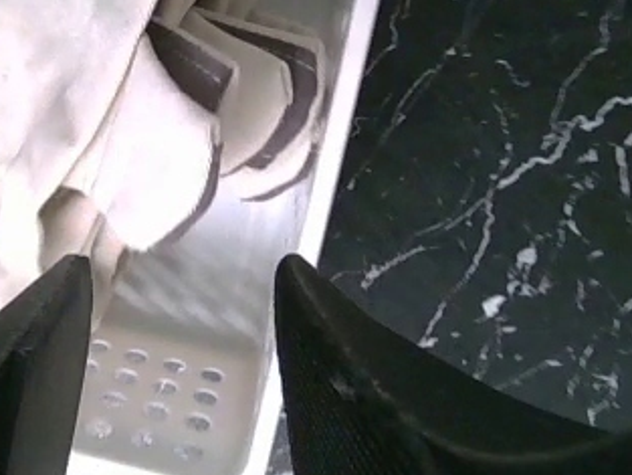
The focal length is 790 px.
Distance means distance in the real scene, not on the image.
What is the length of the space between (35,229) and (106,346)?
2.78 inches

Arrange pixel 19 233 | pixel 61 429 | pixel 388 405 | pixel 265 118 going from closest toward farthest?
pixel 388 405 → pixel 61 429 → pixel 265 118 → pixel 19 233

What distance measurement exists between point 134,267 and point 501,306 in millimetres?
139

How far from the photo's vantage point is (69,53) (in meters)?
0.230

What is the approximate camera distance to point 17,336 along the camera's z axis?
0.096 m

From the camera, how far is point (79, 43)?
0.735 feet

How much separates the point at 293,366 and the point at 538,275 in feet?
0.675

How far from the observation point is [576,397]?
0.321 m

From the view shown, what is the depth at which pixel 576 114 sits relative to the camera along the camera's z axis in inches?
11.46

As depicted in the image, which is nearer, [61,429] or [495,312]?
[61,429]

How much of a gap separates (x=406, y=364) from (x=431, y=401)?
0.012 m

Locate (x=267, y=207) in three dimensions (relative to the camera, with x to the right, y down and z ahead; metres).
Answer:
(-0.018, -0.011, 0.295)

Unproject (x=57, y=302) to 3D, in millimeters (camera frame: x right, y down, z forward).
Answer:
(-37, 9, 111)

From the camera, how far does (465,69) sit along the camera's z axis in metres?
0.287

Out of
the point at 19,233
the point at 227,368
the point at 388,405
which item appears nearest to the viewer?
the point at 388,405

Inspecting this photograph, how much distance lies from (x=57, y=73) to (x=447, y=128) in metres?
0.139

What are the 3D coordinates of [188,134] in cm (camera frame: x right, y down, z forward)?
(-3.0, -2.4, 18.5)

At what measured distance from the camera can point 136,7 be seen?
19.7 cm

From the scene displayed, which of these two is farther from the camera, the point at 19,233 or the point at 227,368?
the point at 227,368

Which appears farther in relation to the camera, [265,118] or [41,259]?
[41,259]

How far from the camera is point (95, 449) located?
24.1 centimetres

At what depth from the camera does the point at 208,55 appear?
0.199m
